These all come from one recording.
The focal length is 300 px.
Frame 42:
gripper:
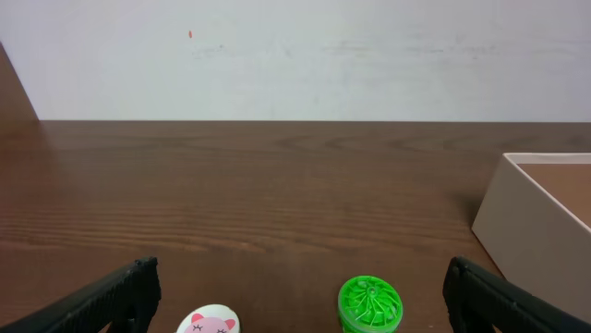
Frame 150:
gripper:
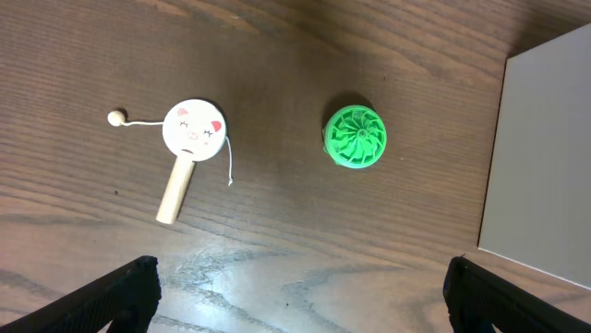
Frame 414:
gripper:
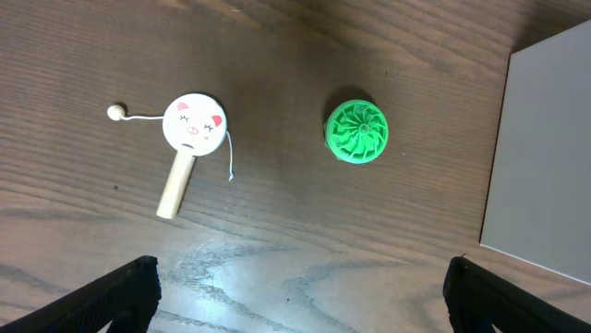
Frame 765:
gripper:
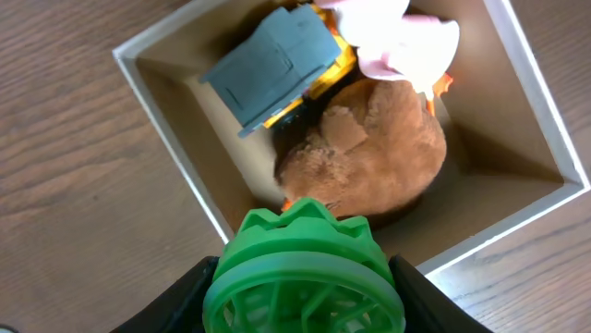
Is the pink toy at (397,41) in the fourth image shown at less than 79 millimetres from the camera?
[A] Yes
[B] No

B

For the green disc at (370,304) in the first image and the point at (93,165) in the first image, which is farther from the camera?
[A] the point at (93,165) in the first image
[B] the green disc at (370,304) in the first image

A

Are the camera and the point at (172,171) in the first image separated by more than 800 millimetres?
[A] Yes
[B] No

B

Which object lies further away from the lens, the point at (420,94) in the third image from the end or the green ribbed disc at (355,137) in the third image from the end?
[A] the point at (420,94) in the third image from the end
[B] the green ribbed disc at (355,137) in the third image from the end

A

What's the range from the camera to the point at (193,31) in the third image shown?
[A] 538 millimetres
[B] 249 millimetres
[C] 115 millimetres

B

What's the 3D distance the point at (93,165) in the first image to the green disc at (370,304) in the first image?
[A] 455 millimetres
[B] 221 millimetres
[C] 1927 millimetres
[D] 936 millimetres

A

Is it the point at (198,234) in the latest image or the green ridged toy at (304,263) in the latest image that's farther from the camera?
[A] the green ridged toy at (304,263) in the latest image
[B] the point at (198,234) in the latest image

B

